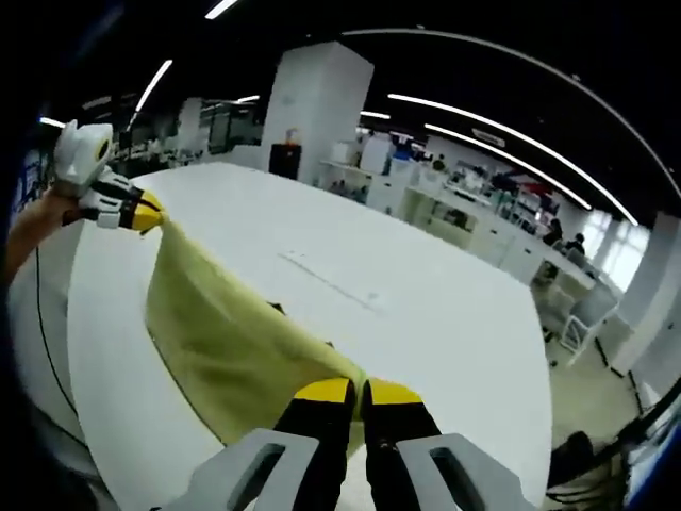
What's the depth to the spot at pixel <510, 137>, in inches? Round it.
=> 139 inches
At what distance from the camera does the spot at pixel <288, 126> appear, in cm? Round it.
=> 249 centimeters
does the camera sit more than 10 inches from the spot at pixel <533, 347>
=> yes
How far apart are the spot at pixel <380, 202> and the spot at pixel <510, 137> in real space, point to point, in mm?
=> 4223 millimeters
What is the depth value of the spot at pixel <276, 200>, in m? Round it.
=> 0.85 meters
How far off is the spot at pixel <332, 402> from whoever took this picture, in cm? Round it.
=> 8 centimeters
